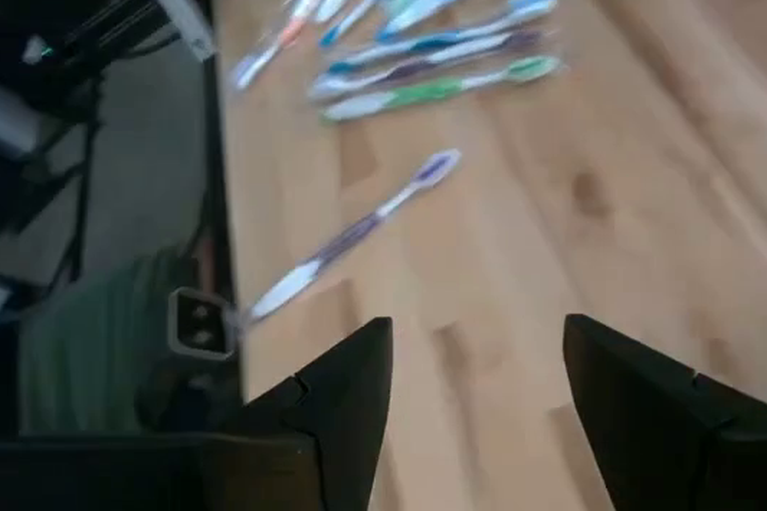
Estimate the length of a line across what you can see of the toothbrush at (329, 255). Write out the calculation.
Actual size ≈ 19.2 cm
Endpoints: (244, 325), (458, 150)
Size in the image = √((458 − 244)² + (325 − 150)²) = 276 px
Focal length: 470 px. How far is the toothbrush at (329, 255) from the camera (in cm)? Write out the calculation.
Distance = focal length × actual size ÷ size in the image = 470 × 19.2 ÷ 276 = 32.7 cm
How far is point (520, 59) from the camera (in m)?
0.317
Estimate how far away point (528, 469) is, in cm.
22.4
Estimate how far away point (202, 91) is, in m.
0.455
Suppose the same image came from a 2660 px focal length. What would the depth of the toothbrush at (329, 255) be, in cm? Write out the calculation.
Distance = focal length × actual size ÷ size in the image = 2660 × 19.2 ÷ 276 = 185.0 cm
